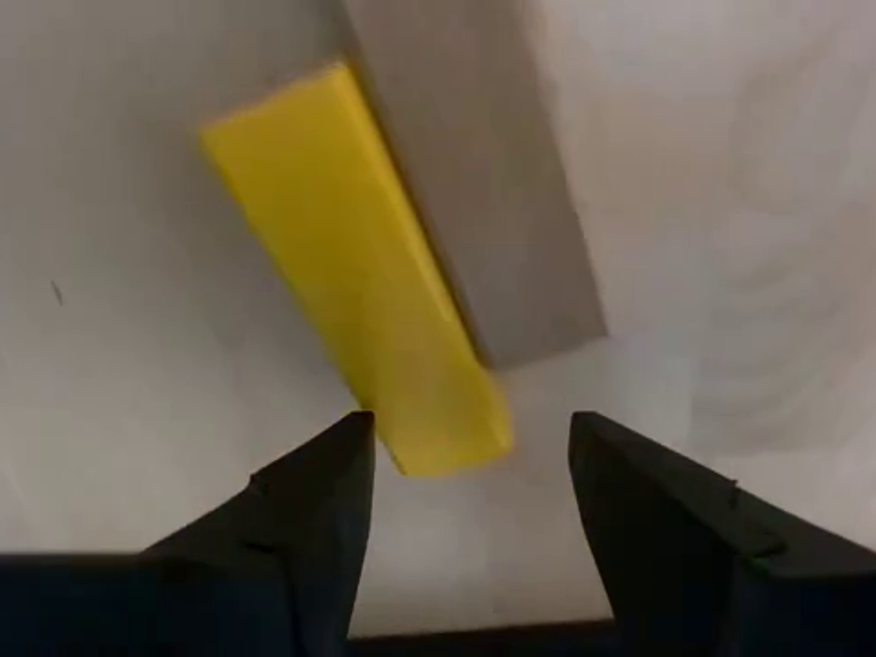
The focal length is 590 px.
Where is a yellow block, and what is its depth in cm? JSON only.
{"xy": [356, 261], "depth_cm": 8.7}
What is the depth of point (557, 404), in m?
0.124
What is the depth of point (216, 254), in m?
0.105
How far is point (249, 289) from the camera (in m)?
0.109
